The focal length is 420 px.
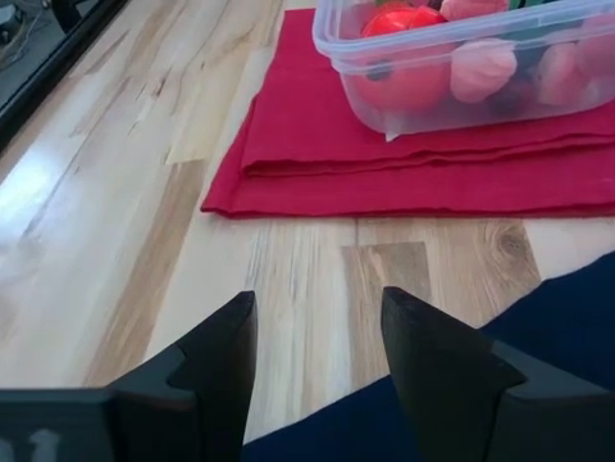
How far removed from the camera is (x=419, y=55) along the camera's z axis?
0.196 m

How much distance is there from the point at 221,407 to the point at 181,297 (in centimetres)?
15.1

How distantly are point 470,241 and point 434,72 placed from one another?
83mm

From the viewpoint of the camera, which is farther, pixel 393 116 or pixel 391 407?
pixel 393 116

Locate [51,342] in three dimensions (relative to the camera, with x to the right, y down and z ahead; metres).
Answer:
(-0.135, 0.058, 0.207)

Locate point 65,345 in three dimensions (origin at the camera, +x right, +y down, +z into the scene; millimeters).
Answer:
(-125, 59, 204)

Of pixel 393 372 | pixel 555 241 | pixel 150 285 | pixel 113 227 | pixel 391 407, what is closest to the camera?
pixel 393 372

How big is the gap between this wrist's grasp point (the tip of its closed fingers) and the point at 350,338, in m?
0.074

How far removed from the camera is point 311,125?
10.53 inches

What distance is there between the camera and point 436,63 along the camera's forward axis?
0.200 meters

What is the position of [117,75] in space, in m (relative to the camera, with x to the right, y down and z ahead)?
(-0.197, -0.161, 0.415)

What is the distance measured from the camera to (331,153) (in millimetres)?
246

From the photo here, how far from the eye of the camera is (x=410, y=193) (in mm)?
220

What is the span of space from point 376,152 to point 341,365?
12.5 centimetres

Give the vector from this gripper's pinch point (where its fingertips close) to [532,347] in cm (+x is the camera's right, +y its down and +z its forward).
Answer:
(8.1, 2.3, 5.0)

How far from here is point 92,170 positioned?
308 mm

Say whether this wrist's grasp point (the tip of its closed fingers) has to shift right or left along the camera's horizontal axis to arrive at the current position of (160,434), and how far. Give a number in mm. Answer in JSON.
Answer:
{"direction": "left", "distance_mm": 18}

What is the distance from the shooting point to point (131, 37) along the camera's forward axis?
18.85 inches

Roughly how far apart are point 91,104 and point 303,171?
0.263 metres

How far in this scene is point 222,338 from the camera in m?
0.075

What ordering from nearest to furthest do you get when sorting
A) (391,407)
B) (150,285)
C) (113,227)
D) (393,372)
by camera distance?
1. (393,372)
2. (391,407)
3. (150,285)
4. (113,227)

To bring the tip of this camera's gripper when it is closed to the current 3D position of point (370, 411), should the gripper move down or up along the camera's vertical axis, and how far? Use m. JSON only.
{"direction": "down", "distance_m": 0.047}

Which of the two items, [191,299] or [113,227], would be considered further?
[113,227]

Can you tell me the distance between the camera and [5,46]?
119.35 inches

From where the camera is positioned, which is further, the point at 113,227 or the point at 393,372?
the point at 113,227

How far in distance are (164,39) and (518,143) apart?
1.278ft

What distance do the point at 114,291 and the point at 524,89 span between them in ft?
0.782
